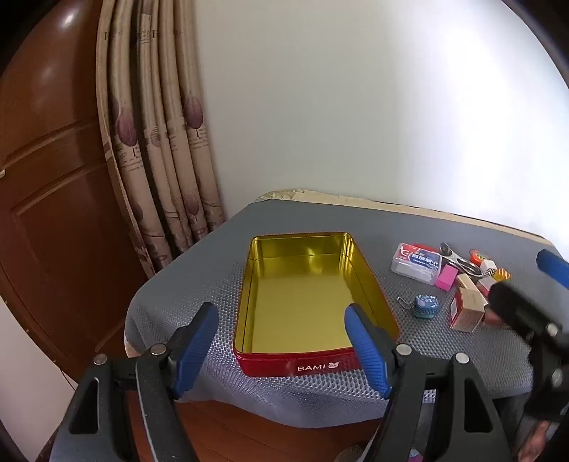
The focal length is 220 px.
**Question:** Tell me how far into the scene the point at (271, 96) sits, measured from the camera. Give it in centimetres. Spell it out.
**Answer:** sixty centimetres

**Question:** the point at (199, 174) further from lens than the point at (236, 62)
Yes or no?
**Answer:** yes

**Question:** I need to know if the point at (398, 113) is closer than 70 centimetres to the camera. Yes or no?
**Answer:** yes

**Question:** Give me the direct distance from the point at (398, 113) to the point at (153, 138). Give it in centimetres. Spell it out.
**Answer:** seventy-five centimetres

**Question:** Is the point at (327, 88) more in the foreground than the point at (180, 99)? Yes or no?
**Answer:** yes

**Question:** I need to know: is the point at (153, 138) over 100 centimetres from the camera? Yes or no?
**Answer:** no

